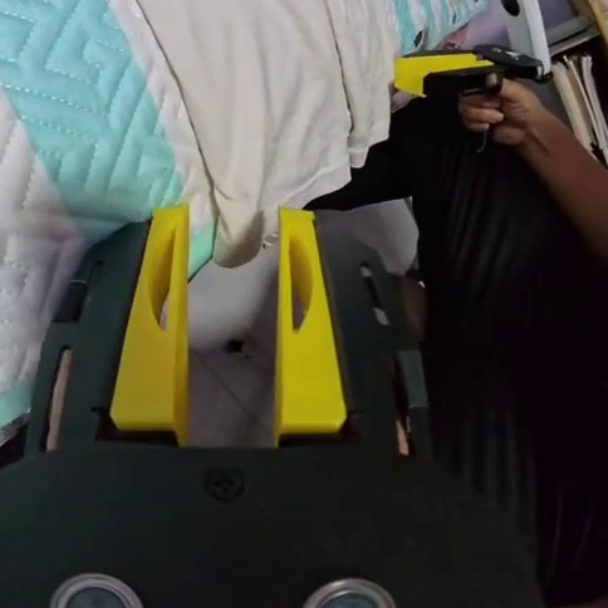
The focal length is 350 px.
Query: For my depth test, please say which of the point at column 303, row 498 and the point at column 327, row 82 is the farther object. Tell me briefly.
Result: Probably the point at column 327, row 82.
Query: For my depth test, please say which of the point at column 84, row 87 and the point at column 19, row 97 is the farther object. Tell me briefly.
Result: Probably the point at column 84, row 87.
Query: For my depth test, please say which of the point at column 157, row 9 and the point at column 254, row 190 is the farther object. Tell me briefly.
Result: Probably the point at column 254, row 190.
